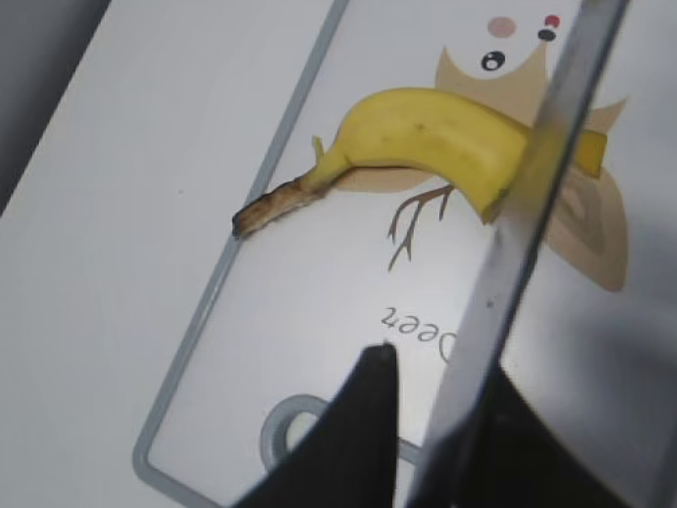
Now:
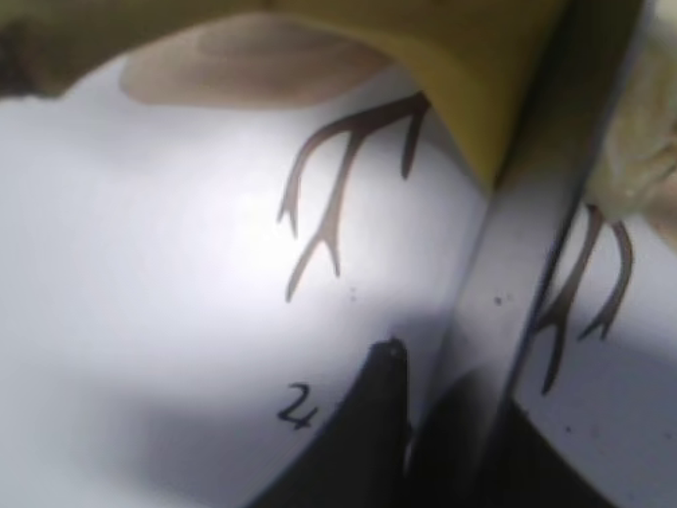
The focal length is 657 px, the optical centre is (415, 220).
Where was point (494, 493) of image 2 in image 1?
on the gripper
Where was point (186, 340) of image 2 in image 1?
[347, 287]
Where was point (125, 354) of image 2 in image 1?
[323, 292]
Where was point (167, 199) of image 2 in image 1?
[345, 228]
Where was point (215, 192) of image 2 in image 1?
[364, 226]
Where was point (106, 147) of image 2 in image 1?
[325, 208]
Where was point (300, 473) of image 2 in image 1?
on the gripper
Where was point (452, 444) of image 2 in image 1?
on the gripper
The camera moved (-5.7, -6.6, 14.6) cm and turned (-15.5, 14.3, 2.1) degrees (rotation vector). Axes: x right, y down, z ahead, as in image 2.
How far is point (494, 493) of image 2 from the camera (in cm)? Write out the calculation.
In image 1: it moves with the camera, so can't triangulate
Estimated depth ≈ 7.3 cm
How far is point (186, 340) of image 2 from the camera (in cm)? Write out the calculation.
In image 1: (347, 287)
Lens distortion: small
Without the rotation = (347, 287) rotated by (15.5, -14.3, -2.1) degrees = (170, 112)
Shift in y = 112 − 340 = -228 px
Pixels from centre = 112 − 220 = -108 px
Depth = (focal length × move down − pixels from centre × move ahead) / shift = (657 × (-6.6) − (-108) × 14.6) / (-228) = (-4336.2 − (-1576.8)) / (-228) = -2759.4 / (-228) = 12.1 cm
